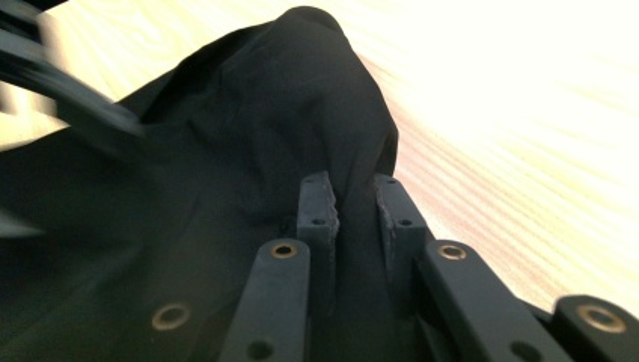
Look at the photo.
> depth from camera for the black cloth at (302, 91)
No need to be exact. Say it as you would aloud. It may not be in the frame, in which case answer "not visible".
seven inches
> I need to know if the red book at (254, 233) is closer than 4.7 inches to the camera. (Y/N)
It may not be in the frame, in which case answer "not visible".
not visible
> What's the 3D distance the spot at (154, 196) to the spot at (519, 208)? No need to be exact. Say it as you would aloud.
eight inches
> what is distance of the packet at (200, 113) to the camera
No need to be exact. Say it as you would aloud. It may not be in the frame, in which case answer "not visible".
not visible
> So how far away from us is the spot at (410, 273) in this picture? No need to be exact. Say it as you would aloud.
three inches
